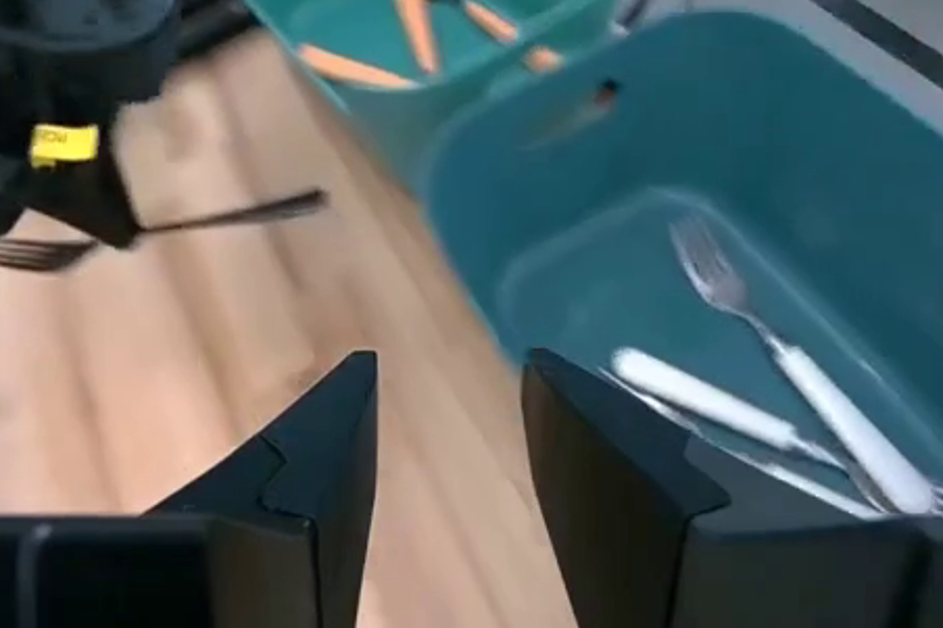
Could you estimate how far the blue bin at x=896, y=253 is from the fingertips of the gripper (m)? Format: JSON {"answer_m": 0.278}
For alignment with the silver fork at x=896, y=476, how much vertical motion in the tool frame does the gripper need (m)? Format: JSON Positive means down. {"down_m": 0.138}
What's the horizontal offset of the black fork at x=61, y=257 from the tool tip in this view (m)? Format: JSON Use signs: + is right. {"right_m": -0.246}
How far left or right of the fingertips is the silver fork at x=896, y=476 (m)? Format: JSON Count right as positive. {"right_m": 0.211}
